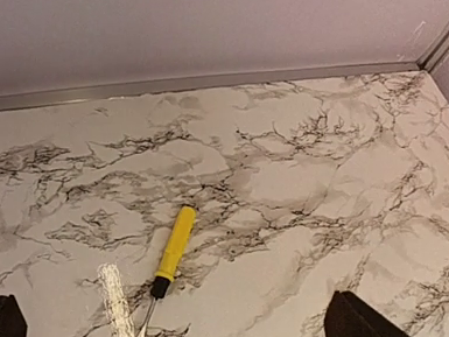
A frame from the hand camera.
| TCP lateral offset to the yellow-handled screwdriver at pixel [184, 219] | right: 12 mm |
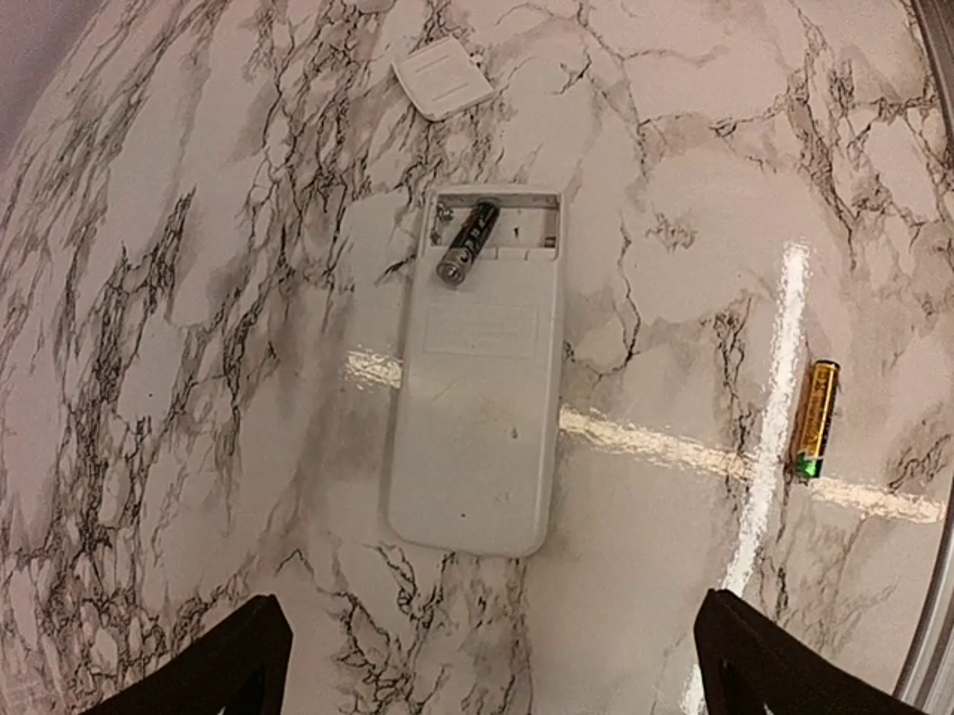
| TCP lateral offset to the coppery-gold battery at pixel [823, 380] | right: 119 mm |
